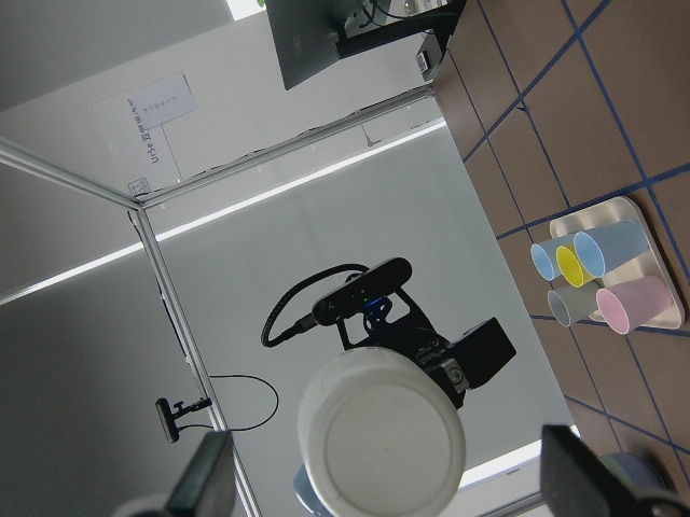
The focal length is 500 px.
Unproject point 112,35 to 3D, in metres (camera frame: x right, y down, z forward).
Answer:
(-1.243, -1.187, 2.649)

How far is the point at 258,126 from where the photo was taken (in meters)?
2.616

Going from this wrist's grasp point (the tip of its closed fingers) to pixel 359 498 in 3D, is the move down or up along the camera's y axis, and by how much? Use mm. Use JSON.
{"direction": "down", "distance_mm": 89}

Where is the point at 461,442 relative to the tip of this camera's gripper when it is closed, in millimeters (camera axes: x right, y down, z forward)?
(58, 55, 146)

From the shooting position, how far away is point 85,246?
98.24 inches

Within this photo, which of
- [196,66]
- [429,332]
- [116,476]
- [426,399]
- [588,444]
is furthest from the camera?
[196,66]

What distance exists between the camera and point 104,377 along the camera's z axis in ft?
8.045

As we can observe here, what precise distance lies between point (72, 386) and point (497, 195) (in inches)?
87.65

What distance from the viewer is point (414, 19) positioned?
1174mm

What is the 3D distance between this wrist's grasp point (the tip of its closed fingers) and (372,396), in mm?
149

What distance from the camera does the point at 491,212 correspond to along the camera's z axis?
1383 millimetres

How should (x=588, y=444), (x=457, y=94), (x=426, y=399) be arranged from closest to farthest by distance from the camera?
(x=426, y=399) → (x=457, y=94) → (x=588, y=444)

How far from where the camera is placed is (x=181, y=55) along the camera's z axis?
2.635 meters

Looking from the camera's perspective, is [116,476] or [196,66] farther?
[196,66]

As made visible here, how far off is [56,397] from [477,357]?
267.3 centimetres

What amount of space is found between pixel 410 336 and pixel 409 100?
46.57 inches

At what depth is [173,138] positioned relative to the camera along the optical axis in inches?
102.51

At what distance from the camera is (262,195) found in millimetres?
2592

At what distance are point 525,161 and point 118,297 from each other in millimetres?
2113

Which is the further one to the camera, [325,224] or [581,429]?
[325,224]

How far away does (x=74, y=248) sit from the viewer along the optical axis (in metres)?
2.494

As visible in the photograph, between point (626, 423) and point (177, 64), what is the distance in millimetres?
2559

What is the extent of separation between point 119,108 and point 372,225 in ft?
4.772

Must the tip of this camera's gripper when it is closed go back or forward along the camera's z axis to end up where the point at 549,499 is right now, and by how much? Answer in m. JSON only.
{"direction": "back", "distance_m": 0.019}

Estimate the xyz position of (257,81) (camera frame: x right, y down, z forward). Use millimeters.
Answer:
(-472, -931, 2630)

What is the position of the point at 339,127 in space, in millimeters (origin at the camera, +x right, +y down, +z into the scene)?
(-23, -374, 1430)
